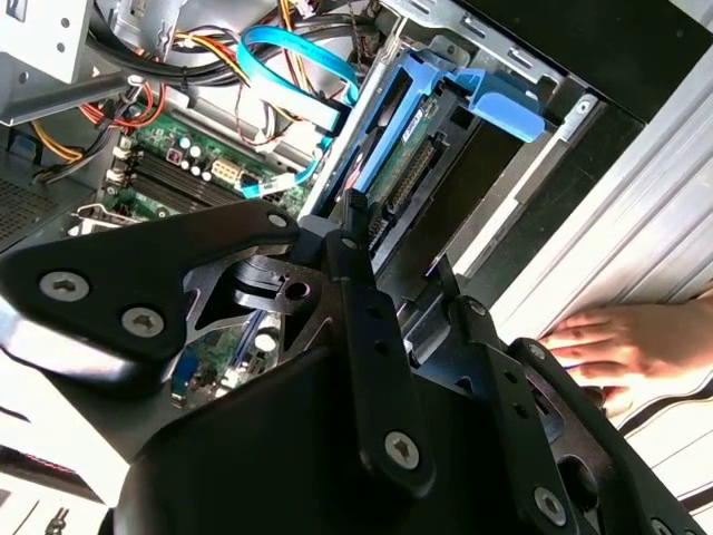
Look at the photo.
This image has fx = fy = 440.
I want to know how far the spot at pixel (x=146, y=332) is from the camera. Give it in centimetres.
6.8
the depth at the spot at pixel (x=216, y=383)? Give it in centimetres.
46.1
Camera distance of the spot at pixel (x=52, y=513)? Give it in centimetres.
115.1
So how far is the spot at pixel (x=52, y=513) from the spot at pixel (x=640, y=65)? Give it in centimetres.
152.5
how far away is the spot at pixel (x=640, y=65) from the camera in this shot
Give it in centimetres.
16.4
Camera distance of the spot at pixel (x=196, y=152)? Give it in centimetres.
33.8
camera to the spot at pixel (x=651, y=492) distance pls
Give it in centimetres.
8.7
